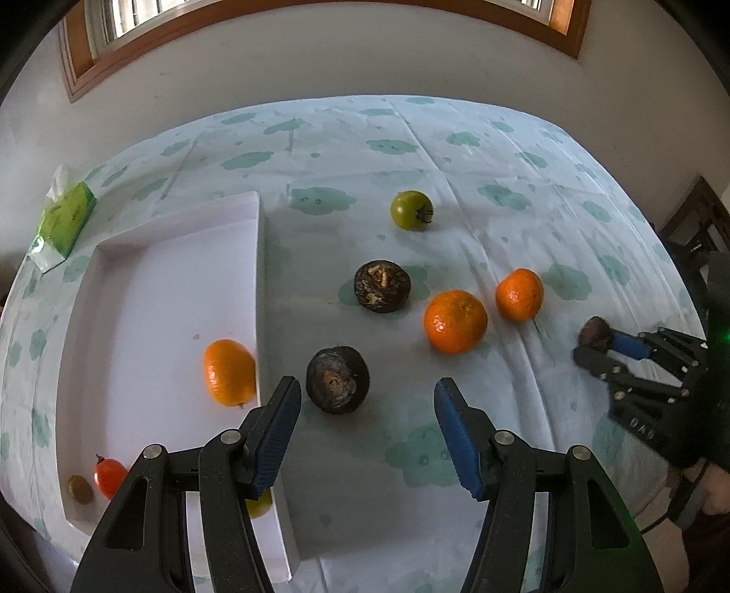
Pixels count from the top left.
Question: Can you tell how far the surface at (409, 498) is from the camera?
A) 293 millimetres
B) 139 millimetres
C) 66 millimetres
Answer: B

Question: Depth of the surface at (405, 163) from the viewer?
A) 297 millimetres
B) 518 millimetres
Answer: A

Question: dist the surface at (236, 151) to the surface at (453, 439)?
A) 408 millimetres
B) 628 millimetres
Answer: A

Question: Report the depth value at the surface at (453, 439).
A) 44 millimetres
B) 126 millimetres
C) 89 millimetres
D) 63 millimetres
Answer: C

Question: Please tell me whether the surface at (236, 151) or the surface at (447, 209) is farther from the camera.
A) the surface at (236, 151)
B) the surface at (447, 209)
Answer: A

